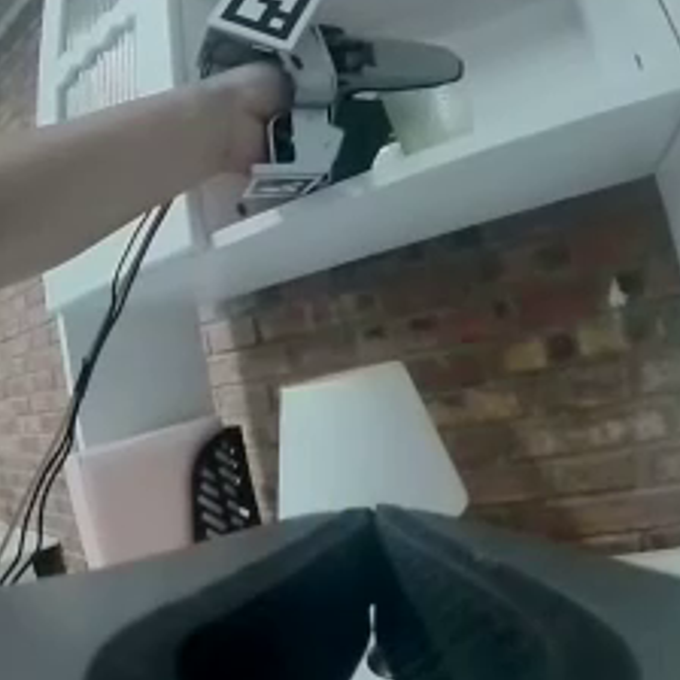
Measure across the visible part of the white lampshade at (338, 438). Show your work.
Physical size ~ 16.8 cm
Endpoints: (280, 438), (438, 438)
Size in the image = 438 - 280 = 158 px
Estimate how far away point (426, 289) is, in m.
0.632
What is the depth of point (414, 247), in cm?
63.9
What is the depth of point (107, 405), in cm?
54.2
